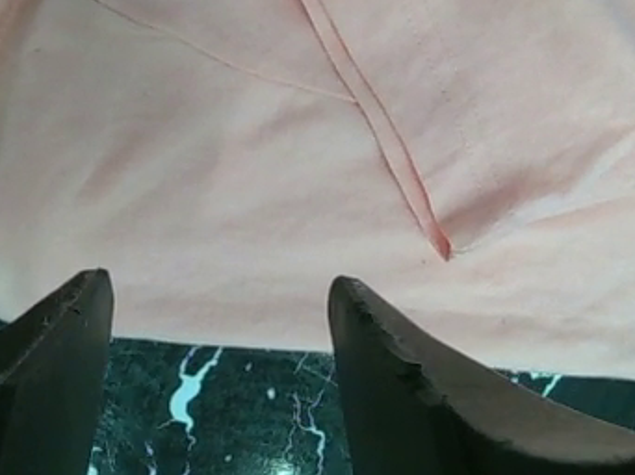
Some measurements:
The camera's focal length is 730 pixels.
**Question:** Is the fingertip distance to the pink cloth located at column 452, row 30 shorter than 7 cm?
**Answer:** no

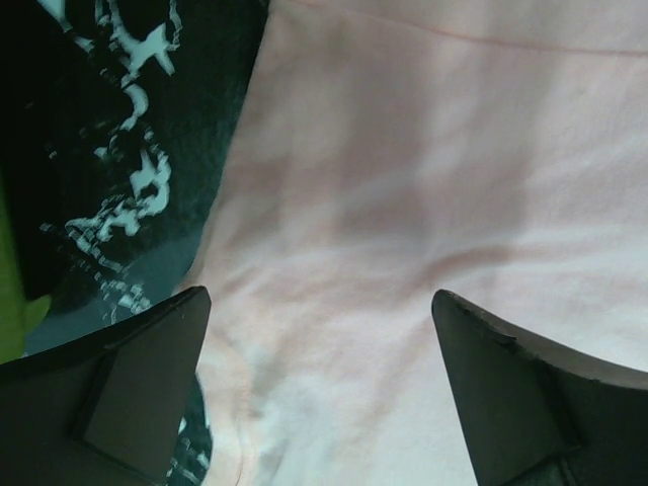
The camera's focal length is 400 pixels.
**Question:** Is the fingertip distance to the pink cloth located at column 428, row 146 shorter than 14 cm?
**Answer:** yes

